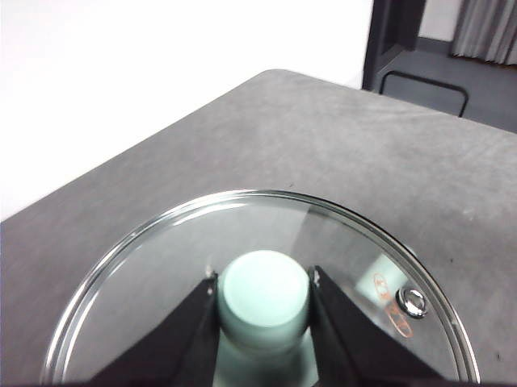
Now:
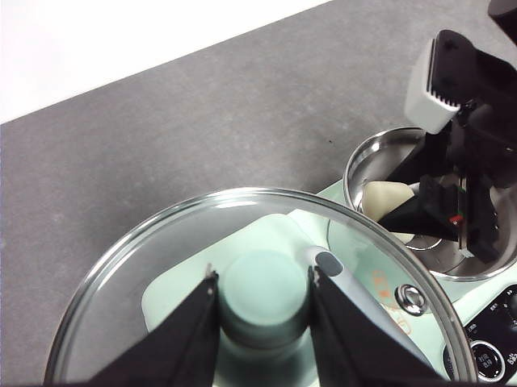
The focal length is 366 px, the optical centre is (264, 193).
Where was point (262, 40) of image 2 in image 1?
[100, 180]
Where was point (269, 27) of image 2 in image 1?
[108, 164]
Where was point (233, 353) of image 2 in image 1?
moved
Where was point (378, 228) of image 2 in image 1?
moved
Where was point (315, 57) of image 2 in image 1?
[163, 185]
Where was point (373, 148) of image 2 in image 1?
hidden
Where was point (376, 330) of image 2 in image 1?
on the gripper
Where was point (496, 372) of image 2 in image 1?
out of view
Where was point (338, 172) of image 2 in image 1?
hidden
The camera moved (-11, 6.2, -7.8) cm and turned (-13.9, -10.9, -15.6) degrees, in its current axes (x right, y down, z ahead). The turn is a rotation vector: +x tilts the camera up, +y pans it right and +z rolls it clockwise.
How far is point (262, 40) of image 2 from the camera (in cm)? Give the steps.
In image 1: (100, 180)
Lens distortion: small
Without the rotation = (100, 180) rotated by (13.9, 10.9, 15.6) degrees = (193, 58)
Shift in x = 193 − 262 = -69 px
Pixels from centre = 193 − 264 = -71 px
Depth = (focal length × move right − pixels from centre × move ahead) ÷ shift = (366 × (-11) − (-71) × (-7.8)) ÷ (-69) = (-4026 − 553.8) ÷ (-69) = -4579.8 ÷ (-69) = 66.4 cm
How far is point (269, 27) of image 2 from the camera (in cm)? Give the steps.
In image 1: (108, 164)
Lens distortion: small
Without the rotation = (108, 164) rotated by (13.9, 10.9, 15.6) degrees = (203, 44)
Shift in x = 203 − 269 = -66 px
Pixels from centre = 203 − 264 = -61 px
Depth = (focal length × move right − pixels from centre × move ahead) ÷ shift = (366 × (-11) − (-61) × (-7.8)) ÷ (-66) = (-4026 − 475.8) ÷ (-66) = -4501.8 ÷ (-66) = 68.2 cm
